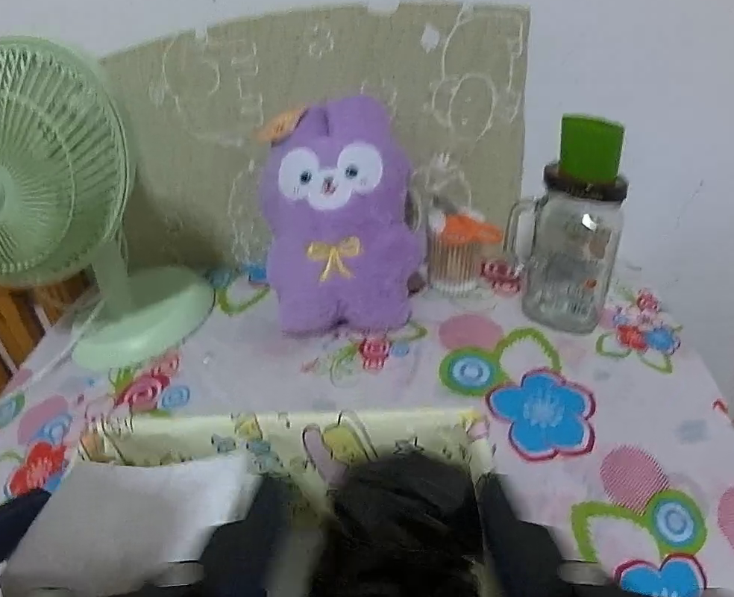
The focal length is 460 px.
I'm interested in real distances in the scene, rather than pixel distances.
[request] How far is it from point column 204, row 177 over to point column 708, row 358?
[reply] My estimate is 73.2 cm.
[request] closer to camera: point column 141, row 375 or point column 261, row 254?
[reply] Point column 141, row 375 is closer to the camera.
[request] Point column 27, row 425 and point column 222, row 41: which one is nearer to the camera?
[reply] Point column 27, row 425 is closer.
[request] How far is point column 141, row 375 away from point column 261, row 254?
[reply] 20.9 cm
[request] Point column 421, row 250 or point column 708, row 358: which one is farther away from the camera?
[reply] Looks like point column 708, row 358.
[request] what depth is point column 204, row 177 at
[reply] I'd say 48.7 cm.
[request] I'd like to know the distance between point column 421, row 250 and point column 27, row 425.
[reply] Roughly 41.0 cm.
